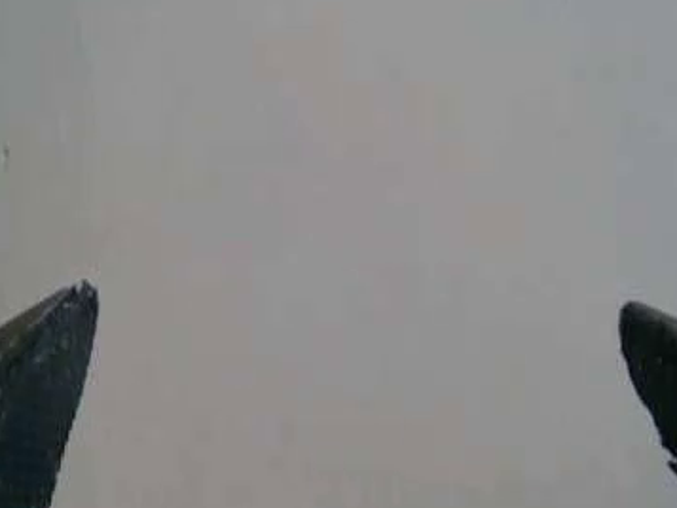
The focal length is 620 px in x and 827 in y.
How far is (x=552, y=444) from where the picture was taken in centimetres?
50.5

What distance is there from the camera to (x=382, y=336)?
1.476ft

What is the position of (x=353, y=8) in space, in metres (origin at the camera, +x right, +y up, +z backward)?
(0.008, 0.118, -0.405)

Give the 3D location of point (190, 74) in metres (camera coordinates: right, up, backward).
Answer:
(-0.094, 0.085, -0.386)

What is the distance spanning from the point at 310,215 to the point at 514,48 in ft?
0.539

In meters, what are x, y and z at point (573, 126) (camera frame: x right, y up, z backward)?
(0.166, 0.068, -0.460)

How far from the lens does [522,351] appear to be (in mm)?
482

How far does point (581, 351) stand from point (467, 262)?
115 mm

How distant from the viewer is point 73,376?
101 millimetres

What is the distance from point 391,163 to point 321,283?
0.078m

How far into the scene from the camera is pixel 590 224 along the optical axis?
47.8 cm

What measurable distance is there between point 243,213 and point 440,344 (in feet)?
0.541

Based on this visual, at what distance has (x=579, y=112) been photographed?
0.460 m

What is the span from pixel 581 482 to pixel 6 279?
45.5 centimetres

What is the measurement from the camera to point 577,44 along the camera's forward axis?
45.0cm

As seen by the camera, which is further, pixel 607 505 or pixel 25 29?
pixel 607 505

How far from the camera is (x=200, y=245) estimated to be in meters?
0.404

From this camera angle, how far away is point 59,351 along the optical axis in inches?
3.75

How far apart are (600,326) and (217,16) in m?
0.337

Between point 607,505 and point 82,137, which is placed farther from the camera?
point 607,505
